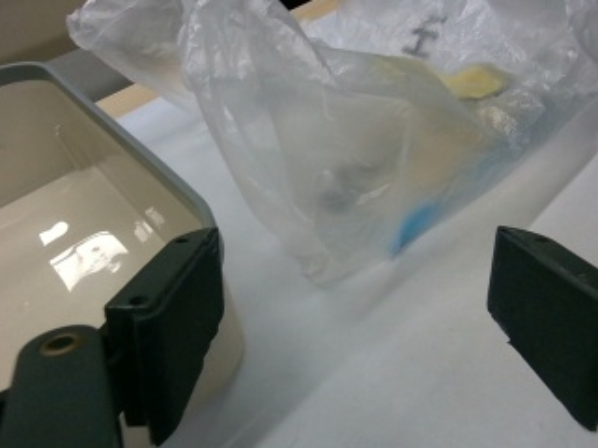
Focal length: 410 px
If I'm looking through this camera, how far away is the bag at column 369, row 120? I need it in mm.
192

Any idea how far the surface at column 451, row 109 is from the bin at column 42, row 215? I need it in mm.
296

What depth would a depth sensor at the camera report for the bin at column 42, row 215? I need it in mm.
314

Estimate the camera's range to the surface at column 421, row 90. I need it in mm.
194

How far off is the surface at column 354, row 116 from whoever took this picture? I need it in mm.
191

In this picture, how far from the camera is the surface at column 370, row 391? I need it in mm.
194

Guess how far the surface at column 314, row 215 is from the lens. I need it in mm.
209

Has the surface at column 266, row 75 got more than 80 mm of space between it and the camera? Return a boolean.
true

